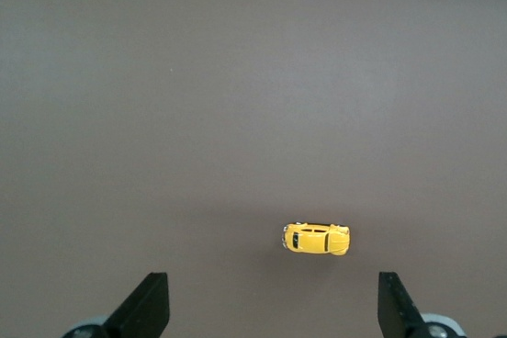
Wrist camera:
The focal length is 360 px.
Distance from the claw tips to the yellow beetle car is estimated at 41.3 cm.
